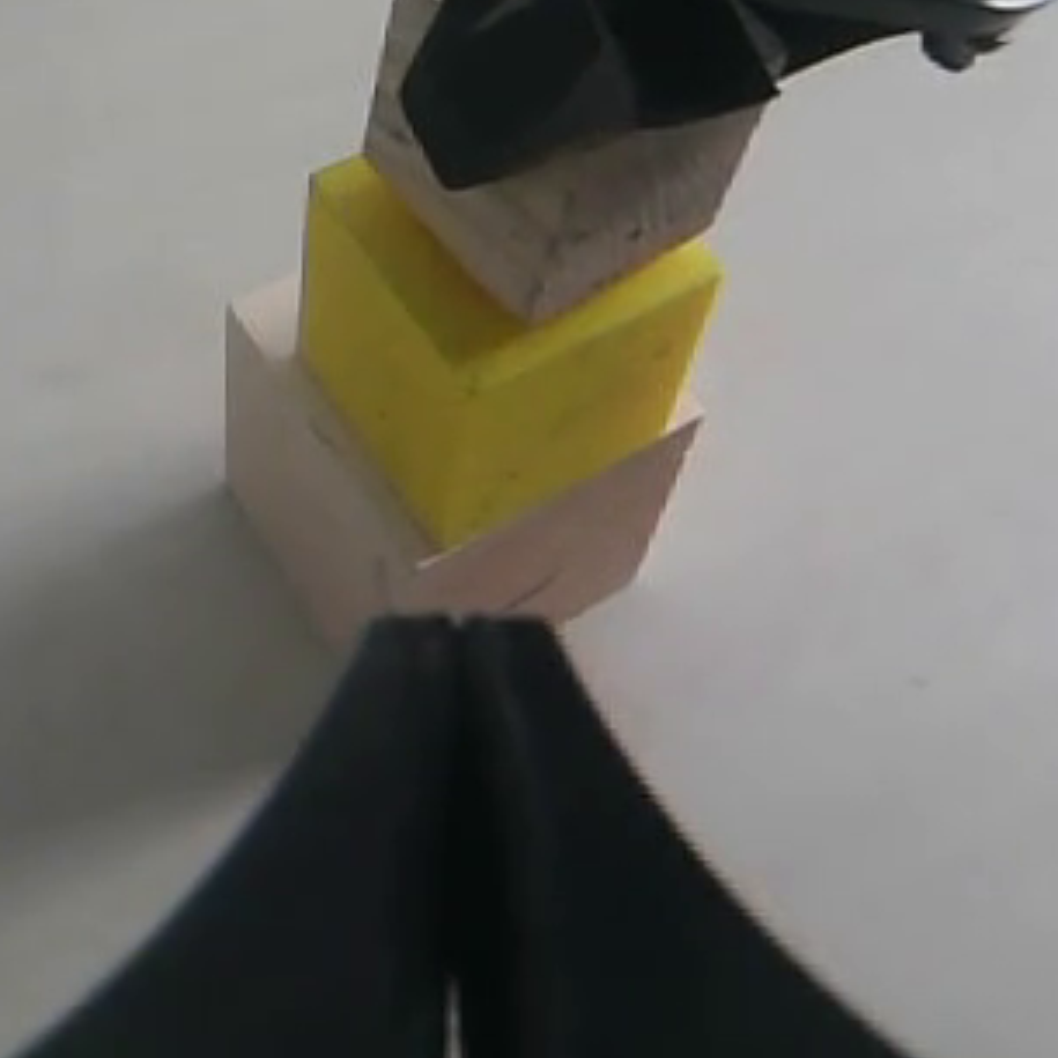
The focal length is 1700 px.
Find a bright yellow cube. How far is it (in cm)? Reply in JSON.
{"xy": [487, 411], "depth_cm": 31.8}
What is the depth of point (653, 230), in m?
0.306
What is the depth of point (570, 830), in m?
0.087
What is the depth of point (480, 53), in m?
0.266
